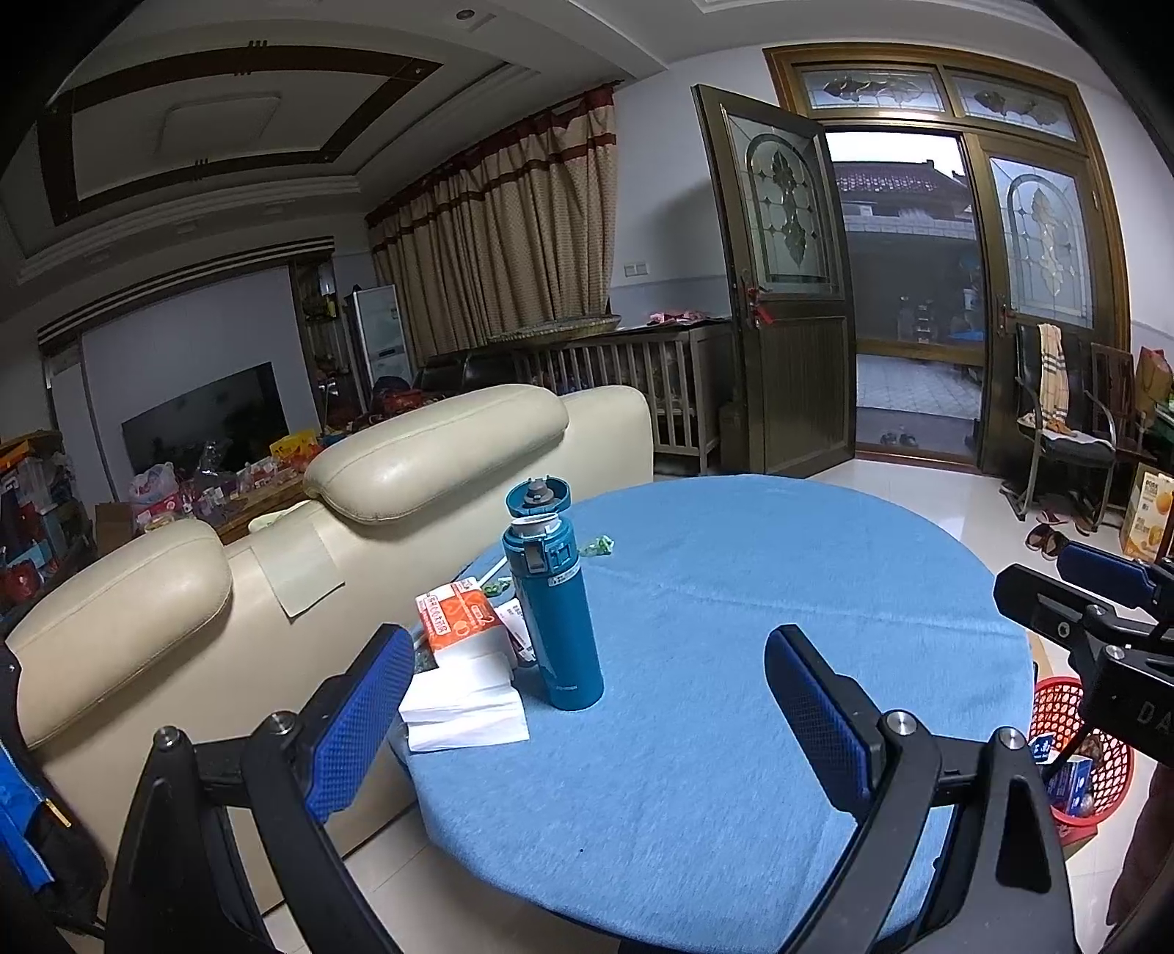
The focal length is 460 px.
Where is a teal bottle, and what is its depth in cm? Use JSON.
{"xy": [551, 609], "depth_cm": 40.1}
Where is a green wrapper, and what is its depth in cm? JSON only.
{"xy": [599, 545], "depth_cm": 79.6}
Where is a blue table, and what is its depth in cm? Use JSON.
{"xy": [734, 660], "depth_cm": 49.7}
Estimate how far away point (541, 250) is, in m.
2.867
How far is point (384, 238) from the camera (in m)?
3.565
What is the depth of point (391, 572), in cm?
67.2
